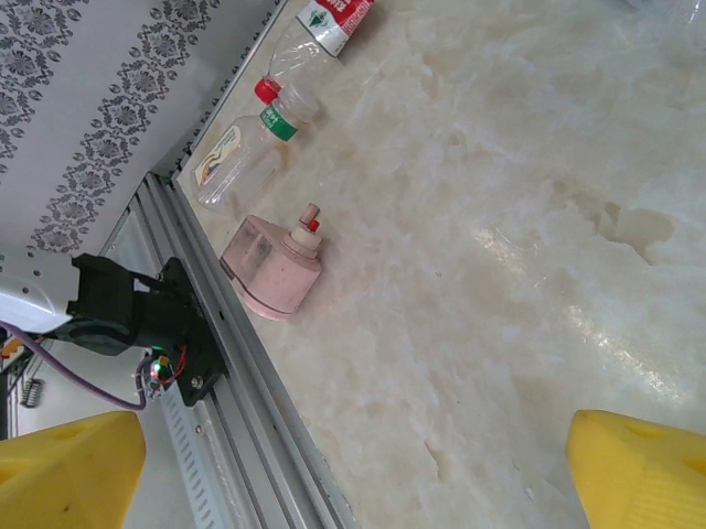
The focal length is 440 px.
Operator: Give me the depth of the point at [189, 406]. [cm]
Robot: Its depth is about 47.5 cm.
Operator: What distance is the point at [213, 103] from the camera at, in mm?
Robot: Around 698 mm.
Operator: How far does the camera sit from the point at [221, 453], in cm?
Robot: 42.8 cm from the camera.
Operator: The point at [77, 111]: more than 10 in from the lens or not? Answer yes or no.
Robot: Yes
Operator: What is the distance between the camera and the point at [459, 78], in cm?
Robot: Maybe 35.9 cm.
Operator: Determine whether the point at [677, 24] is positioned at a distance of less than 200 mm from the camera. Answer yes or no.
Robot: No
